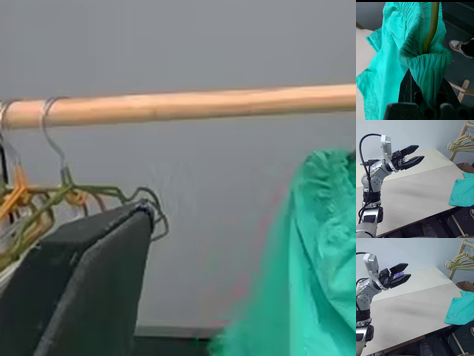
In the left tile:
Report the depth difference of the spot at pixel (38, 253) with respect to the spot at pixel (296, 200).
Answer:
-0.521 meters.
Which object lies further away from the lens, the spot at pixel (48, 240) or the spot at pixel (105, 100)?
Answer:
The spot at pixel (105, 100).
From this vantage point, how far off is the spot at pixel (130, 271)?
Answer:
0.095 meters.
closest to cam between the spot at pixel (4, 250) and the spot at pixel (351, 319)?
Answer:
The spot at pixel (351, 319).
